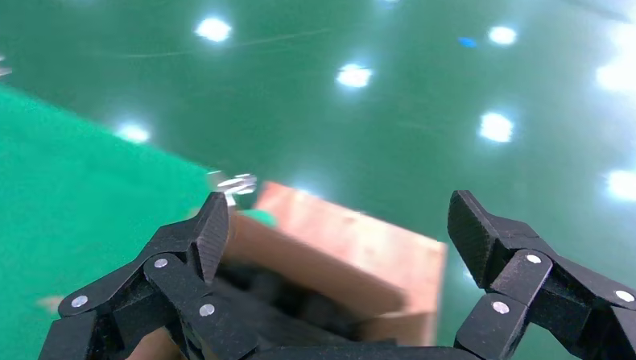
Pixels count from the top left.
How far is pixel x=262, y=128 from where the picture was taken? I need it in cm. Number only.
60.2
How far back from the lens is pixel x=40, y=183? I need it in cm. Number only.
53.7
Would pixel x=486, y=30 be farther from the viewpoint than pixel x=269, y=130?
Yes
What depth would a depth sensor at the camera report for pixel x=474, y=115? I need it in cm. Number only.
65.6
